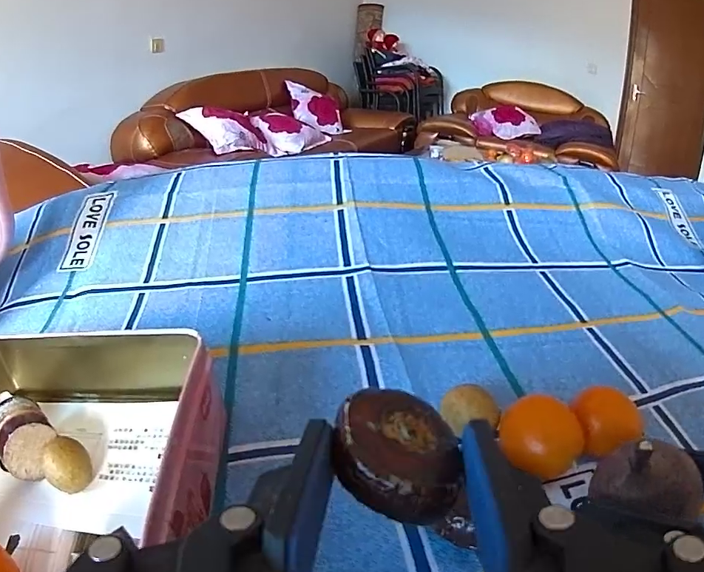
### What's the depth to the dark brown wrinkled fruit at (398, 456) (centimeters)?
around 10.6 cm

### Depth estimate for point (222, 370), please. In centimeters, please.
around 24.8 cm

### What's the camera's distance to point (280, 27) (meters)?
around 3.148 m

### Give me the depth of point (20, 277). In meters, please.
around 0.333 m

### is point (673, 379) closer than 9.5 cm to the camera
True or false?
false

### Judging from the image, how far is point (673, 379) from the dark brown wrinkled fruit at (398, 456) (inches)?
around 8.8 in

